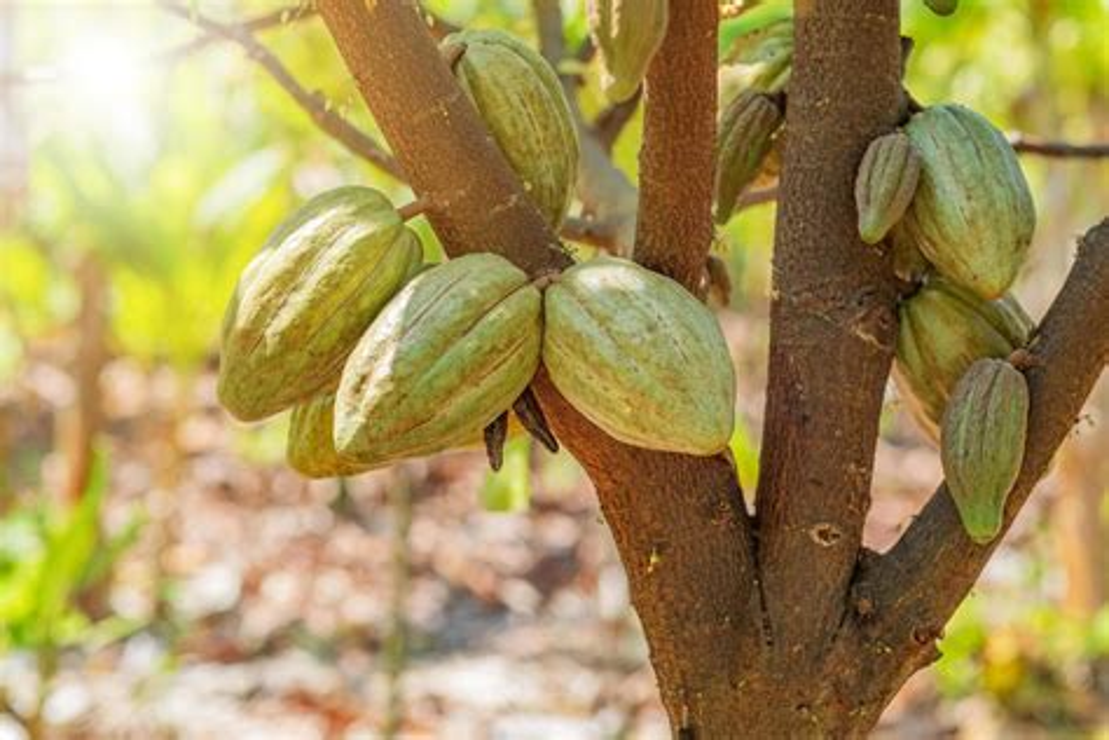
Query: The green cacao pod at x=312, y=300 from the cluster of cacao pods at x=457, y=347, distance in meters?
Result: 0.12
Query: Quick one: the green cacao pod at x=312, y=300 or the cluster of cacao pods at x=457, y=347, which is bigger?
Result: cluster of cacao pods
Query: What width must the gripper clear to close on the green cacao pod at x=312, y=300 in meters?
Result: 0.08
